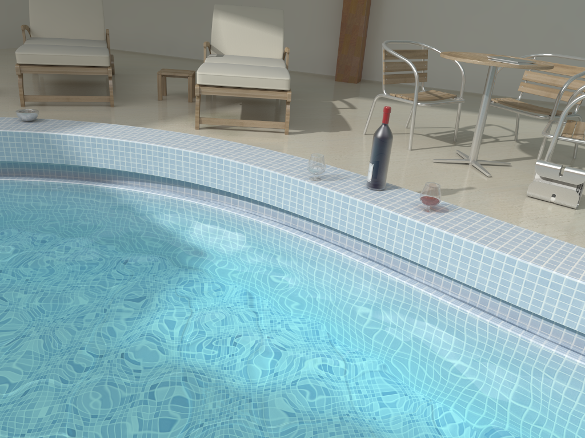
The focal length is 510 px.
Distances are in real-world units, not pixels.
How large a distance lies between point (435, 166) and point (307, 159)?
3.11 feet

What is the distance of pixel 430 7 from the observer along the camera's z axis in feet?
20.9

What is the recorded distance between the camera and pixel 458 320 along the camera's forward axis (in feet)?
7.29

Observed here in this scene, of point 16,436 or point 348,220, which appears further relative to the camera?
point 348,220

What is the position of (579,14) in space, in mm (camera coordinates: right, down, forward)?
(3339, -2387, 5905)

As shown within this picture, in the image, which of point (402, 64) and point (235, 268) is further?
point (402, 64)

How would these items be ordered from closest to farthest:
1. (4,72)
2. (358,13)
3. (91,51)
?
(91,51) → (4,72) → (358,13)

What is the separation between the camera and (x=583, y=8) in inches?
231

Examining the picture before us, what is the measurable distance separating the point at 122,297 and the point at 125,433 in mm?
761

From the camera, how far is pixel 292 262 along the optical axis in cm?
260

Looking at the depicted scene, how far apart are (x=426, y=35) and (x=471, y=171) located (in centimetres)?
373

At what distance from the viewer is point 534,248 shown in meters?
2.17

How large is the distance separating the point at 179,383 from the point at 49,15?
480 cm

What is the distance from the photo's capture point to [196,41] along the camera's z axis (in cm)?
748

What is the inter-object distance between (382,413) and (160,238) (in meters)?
1.55

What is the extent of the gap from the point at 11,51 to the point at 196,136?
523cm

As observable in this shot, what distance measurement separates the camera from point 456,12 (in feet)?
20.6

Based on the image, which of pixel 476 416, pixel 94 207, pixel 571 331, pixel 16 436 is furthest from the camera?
pixel 94 207

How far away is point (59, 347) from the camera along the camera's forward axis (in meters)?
1.87

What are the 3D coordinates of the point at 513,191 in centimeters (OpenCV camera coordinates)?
(135, -17, 309)

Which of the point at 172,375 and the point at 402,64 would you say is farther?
the point at 402,64

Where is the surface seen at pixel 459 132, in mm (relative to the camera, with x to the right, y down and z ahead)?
(1470, -764, 4473)

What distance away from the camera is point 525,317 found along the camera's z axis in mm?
2213
